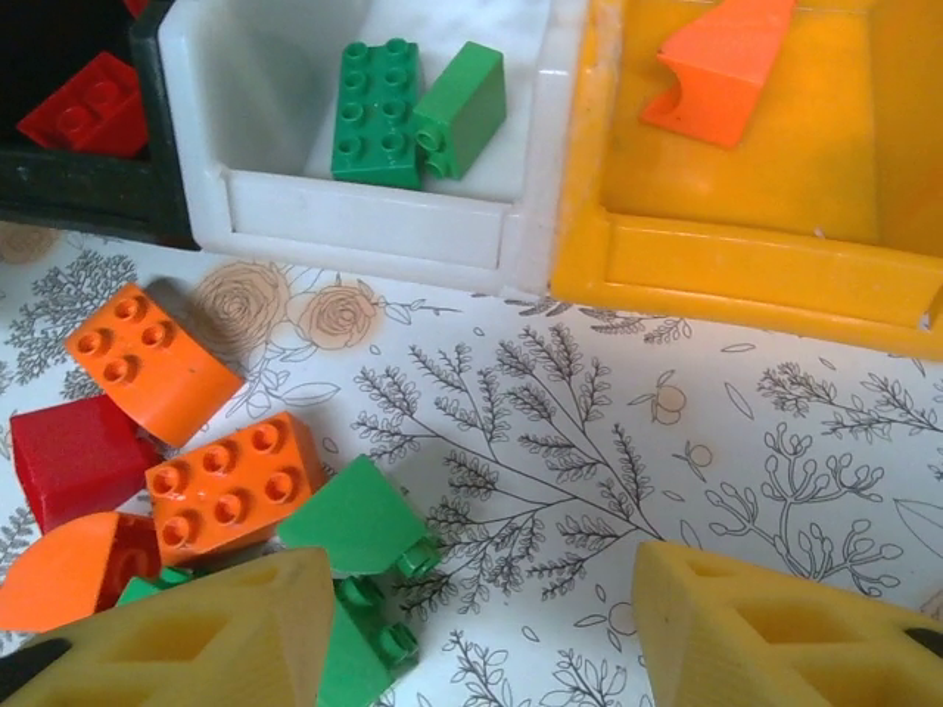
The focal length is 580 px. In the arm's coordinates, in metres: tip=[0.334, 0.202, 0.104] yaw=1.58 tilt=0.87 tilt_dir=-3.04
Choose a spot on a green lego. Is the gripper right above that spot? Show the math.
Green lego: at (352, 522)
Where the gripper would land: (512, 591)
Offset right in the image ≈ -0.040 m
Offset up in the image ≈ 0.016 m
Image right, in the arm's axes = (cos(yaw), sin(yaw)) = (cos(1.58), sin(1.58)) = (-0.009, 1.000)
Image up, in the arm's axes = (-sin(yaw), cos(yaw)) = (-1.000, -0.009)
Move = offset right × image right + offset up × image up = -0.040 × (-0.009, 1.000) + 0.016 × (-1.000, -0.009) = (-0.016, -0.040) m
Goal = tip + move = (0.334, 0.202) + (-0.016, -0.040) = (0.318, 0.162) m
Distance to move = √((-0.016)² + (-0.040)²) = 0.043 m
Lined up (within 0.02 m)? 0.043 ≥ 0.02, so no
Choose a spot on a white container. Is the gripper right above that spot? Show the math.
White container: at (369, 221)
Where the gripper would land: (512, 591)
Offset right in the image ≈ -0.037 m
Offset up in the image ≈ 0.105 m
Image right, in the arm's axes = (cos(yaw), sin(yaw)) = (cos(1.58), sin(1.58)) = (-0.009, 1.000)
Image up, in the arm's axes = (-sin(yaw), cos(yaw)) = (-1.000, -0.009)
Move = offset right × image right + offset up × image up = -0.037 × (-0.009, 1.000) + 0.105 × (-1.000, -0.009) = (-0.105, -0.038) m
Goal = tip + move = (0.334, 0.202) + (-0.105, -0.038) = (0.229, 0.164) m
Distance to move = √((-0.105)² + (-0.038)²) = 0.112 m
Lined up (within 0.02 m)? 0.112 ≥ 0.02, so no
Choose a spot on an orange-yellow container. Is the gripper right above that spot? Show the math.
Orange-yellow container: at (738, 265)
Where the gripper would land: (512, 591)
Offset right in the image ≈ 0.070 m
Offset up in the image ≈ 0.081 m
Image right, in the arm's axes = (cos(yaw), sin(yaw)) = (cos(1.58), sin(1.58)) = (-0.009, 1.000)
Image up, in the arm's axes = (-sin(yaw), cos(yaw)) = (-1.000, -0.009)
Move = offset right × image right + offset up × image up = 0.070 × (-0.009, 1.000) + 0.081 × (-1.000, -0.009) = (-0.082, 0.069) m
Goal = tip + move = (0.334, 0.202) + (-0.082, 0.069) = (0.252, 0.271) m
Distance to move = √((-0.082)² + 0.069²) = 0.107 m
Lined up (within 0.02 m)? 0.107 ≥ 0.02, so no
